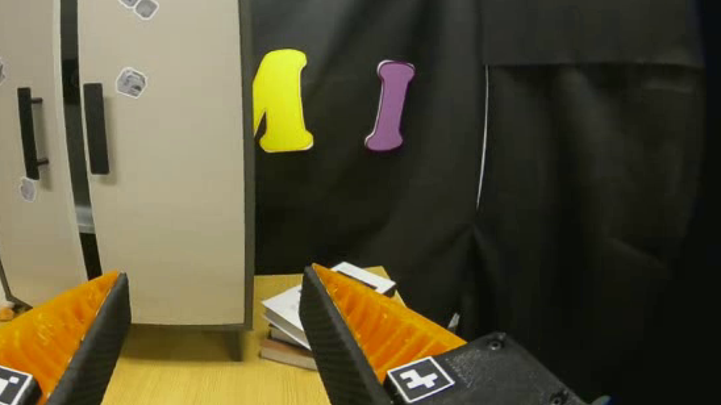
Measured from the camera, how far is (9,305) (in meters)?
0.63

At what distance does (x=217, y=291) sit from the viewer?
64.0 centimetres

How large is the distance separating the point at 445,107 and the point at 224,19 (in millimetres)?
893

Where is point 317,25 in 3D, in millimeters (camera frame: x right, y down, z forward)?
(-91, -551, 1013)

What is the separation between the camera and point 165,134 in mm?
510

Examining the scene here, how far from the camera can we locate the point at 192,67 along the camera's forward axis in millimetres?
486

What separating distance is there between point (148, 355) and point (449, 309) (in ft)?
3.91

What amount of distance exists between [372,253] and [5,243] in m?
1.10

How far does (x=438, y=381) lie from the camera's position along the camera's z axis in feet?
0.28

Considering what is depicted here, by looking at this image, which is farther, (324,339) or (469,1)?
(469,1)

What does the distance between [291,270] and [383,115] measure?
25.04 inches

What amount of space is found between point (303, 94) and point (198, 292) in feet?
2.30

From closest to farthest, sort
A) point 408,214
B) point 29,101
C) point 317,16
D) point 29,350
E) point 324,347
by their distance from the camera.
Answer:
point 29,350, point 324,347, point 29,101, point 317,16, point 408,214

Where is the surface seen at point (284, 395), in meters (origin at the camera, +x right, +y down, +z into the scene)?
(-0.095, 0.415, 0.655)

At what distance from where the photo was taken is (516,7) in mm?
1011

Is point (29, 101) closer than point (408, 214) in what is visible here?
Yes

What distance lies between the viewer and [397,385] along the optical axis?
8.5 cm

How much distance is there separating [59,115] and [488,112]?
122.3cm

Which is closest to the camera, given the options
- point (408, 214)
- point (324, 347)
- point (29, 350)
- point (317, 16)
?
point (29, 350)

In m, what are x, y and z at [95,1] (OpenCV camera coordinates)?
(-0.352, -0.321, 0.398)

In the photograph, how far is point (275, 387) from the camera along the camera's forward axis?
67.4 cm

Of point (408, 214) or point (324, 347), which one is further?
point (408, 214)

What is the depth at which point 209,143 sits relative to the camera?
538 mm
